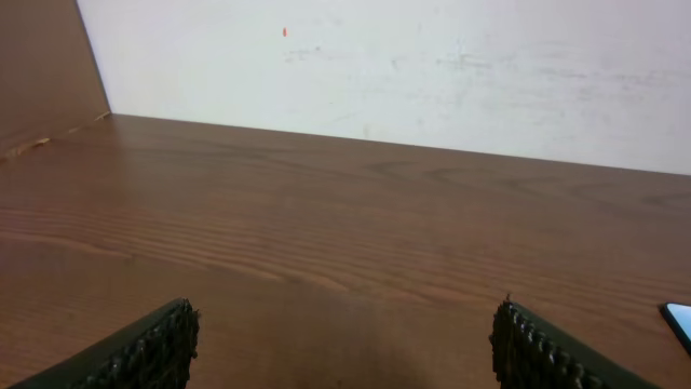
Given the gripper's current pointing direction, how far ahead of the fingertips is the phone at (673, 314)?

approx. 158mm

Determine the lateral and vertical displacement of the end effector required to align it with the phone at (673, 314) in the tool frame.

286mm to the right and 157mm down

